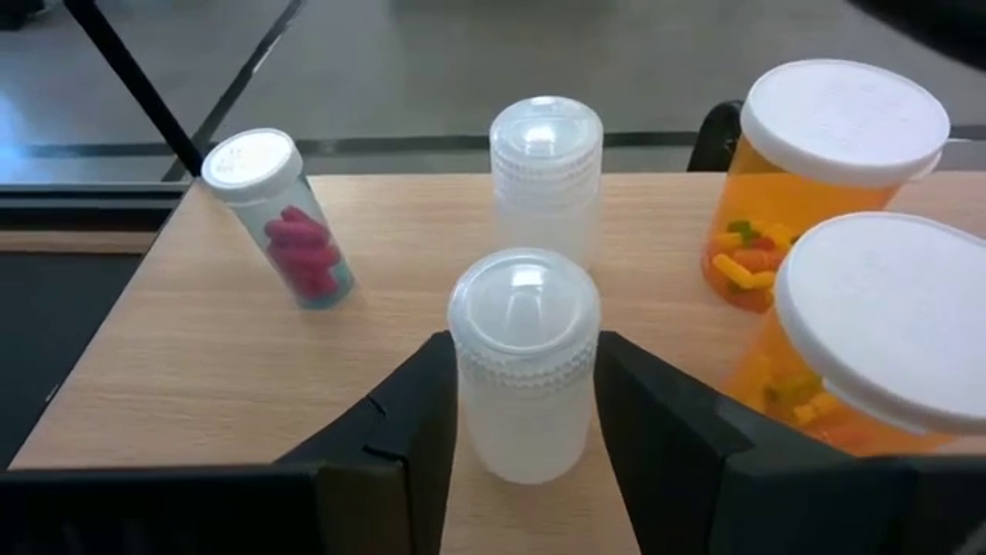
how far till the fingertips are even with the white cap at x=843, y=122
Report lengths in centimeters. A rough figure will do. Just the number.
3
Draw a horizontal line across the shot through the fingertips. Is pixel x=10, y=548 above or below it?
below
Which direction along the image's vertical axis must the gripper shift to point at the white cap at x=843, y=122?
up
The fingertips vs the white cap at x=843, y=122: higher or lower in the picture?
lower
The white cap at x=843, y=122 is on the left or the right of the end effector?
right
